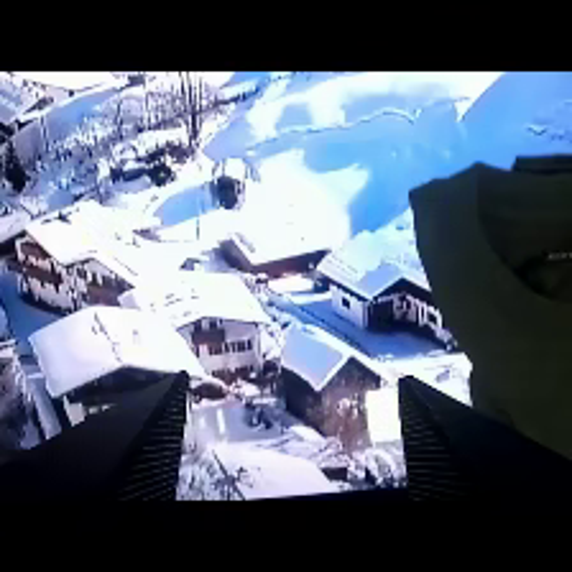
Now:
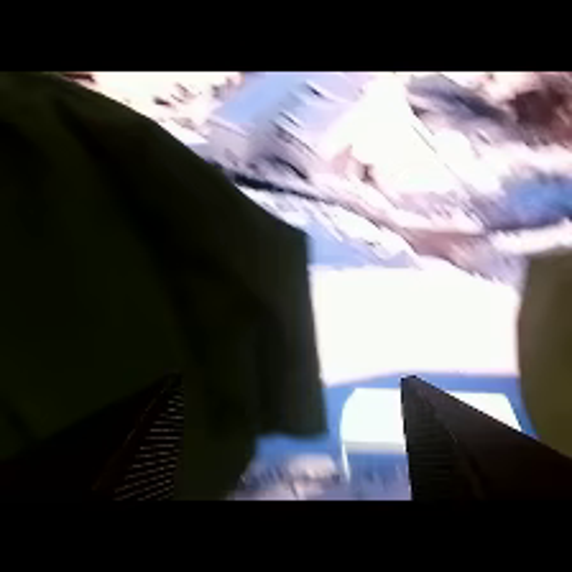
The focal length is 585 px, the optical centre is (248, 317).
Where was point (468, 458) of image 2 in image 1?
on the gripper
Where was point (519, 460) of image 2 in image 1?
on the gripper
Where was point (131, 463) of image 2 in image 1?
on the gripper
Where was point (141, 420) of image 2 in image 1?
on the gripper
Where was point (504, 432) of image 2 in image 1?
on the gripper
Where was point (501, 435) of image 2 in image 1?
on the gripper
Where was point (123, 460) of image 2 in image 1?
on the gripper
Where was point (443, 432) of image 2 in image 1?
on the gripper
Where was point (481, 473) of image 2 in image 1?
on the gripper
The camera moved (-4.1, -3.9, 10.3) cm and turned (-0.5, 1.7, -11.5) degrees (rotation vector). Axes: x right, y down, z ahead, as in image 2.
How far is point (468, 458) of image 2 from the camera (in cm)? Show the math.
Match in image 1: it moves with the camera, so can't triangulate
Depth by eye ≈ 14.1 cm
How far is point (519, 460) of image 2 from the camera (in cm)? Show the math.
Match in image 1: it moves with the camera, so can't triangulate
Depth by eye ≈ 11.9 cm
